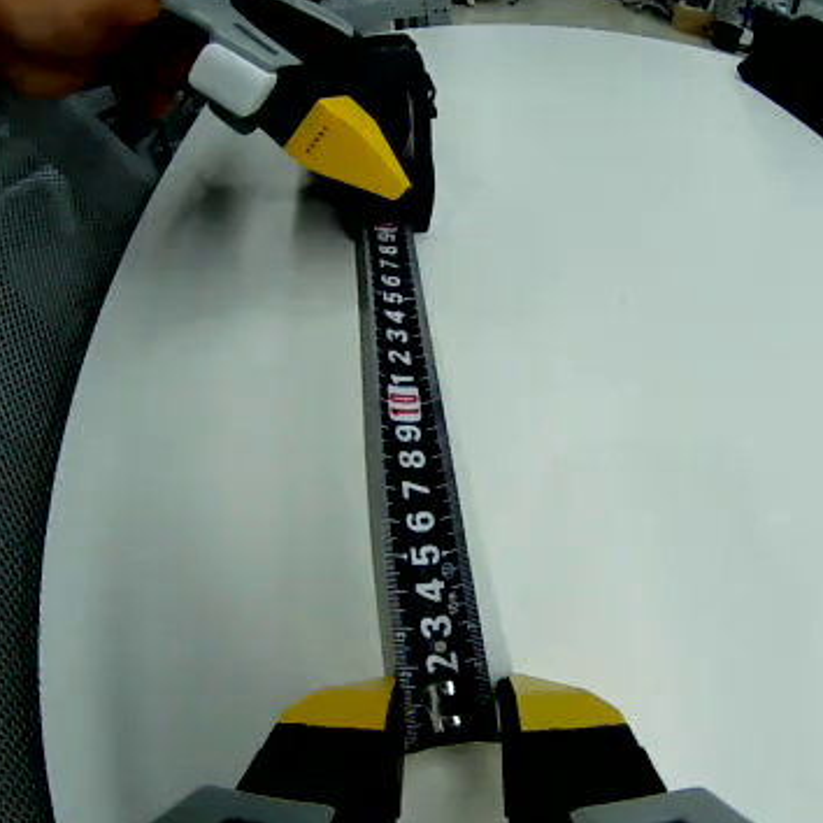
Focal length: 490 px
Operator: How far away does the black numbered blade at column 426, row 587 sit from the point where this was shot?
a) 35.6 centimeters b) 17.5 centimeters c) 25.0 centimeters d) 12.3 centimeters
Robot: d) 12.3 centimeters
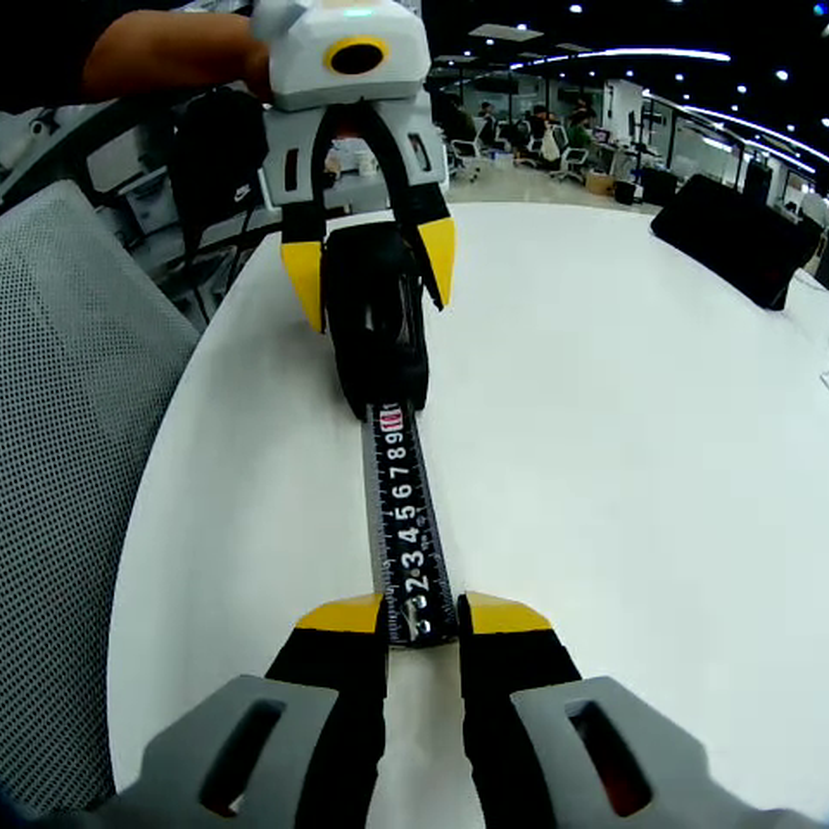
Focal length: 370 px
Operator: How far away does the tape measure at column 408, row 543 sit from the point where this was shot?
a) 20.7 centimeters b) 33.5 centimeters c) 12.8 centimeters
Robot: c) 12.8 centimeters
